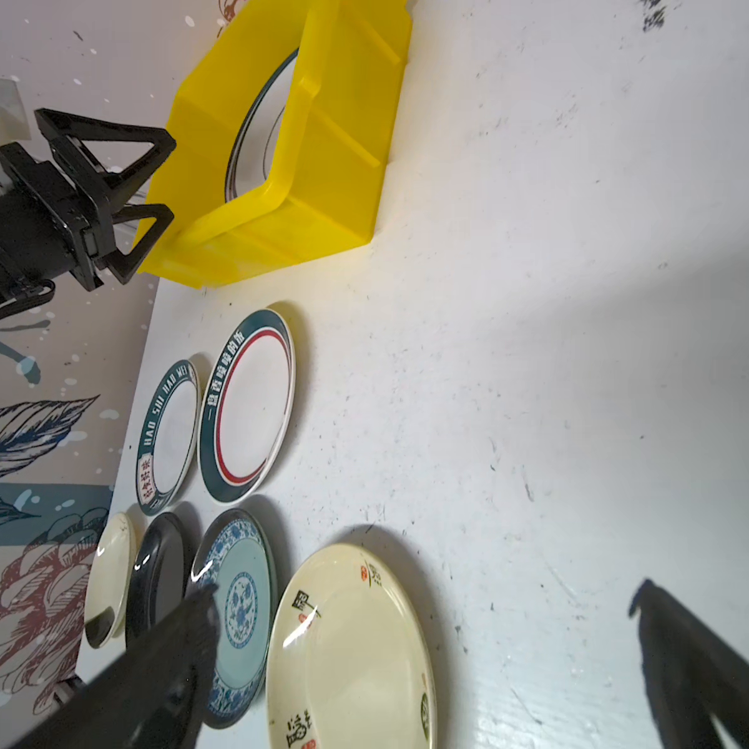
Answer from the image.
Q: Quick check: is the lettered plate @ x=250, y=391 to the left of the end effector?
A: Yep.
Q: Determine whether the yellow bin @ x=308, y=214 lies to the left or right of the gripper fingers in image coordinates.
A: left
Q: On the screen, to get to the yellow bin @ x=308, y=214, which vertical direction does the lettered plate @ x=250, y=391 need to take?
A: up
